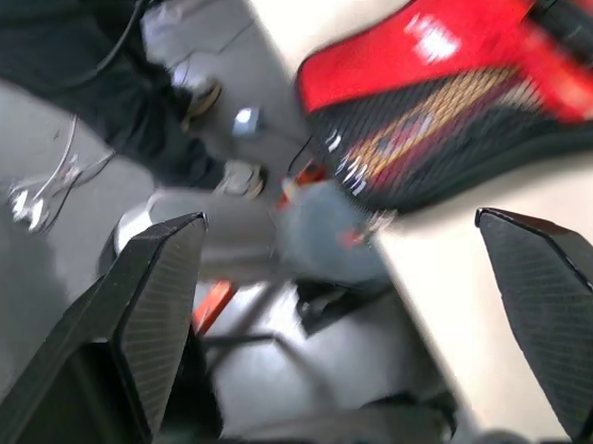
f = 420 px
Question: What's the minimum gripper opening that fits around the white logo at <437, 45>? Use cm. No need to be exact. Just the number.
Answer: 2

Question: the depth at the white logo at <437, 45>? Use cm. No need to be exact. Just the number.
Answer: 23

